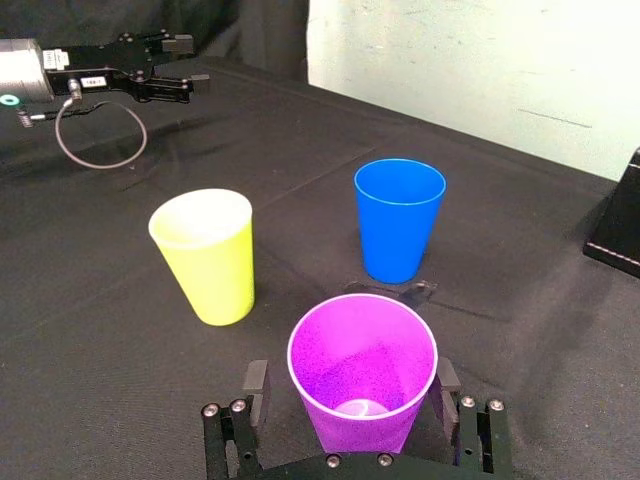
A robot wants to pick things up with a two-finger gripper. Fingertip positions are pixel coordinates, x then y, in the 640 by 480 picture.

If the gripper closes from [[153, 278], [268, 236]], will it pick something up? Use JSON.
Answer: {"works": true}

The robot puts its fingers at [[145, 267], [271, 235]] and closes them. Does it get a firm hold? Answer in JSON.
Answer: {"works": true}

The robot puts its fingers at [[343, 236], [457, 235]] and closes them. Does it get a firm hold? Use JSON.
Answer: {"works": true}

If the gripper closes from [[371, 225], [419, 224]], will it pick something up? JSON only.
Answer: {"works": false, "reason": "too_narrow"}

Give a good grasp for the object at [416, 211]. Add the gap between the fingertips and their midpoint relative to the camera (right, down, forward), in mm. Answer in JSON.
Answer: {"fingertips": [[345, 231], [447, 236]], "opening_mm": 71, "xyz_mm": [51, -9, 280]}

